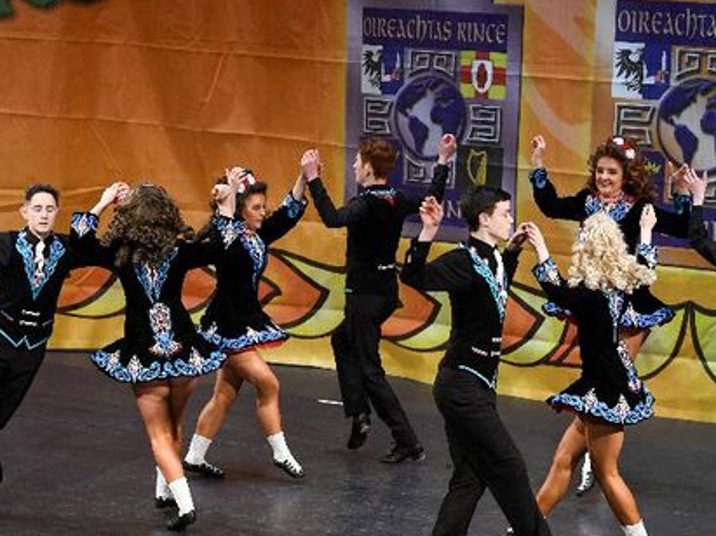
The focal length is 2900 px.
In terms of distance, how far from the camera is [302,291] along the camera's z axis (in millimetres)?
18077

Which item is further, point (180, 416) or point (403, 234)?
point (403, 234)

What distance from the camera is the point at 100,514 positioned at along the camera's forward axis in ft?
43.1

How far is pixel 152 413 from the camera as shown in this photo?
12638 millimetres

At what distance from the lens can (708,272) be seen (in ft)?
52.9

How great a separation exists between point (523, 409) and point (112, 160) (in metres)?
3.36

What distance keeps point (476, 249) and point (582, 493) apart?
3.01 meters

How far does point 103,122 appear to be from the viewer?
18323mm

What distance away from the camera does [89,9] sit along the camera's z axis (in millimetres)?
18202

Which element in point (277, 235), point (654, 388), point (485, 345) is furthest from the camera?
point (654, 388)

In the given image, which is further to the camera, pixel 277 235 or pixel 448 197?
pixel 448 197

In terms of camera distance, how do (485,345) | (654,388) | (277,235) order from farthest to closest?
(654,388) → (277,235) → (485,345)

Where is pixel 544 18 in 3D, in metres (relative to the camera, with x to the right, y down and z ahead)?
(1.06, -1.43, 16.55)

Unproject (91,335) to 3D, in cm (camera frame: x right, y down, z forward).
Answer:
(-169, 43, 1845)

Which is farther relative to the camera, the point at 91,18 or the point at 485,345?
the point at 91,18

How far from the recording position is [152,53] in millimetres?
18206

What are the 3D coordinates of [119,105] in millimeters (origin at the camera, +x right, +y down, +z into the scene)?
(-1503, -1026, 18299)

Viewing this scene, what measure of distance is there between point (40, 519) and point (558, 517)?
2374 mm

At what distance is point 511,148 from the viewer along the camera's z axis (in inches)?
664

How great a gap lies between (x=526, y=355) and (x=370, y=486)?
10.5 ft

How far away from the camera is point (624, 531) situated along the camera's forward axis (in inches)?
490

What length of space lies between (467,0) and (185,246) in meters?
4.64

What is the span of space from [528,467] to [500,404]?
2.09 meters
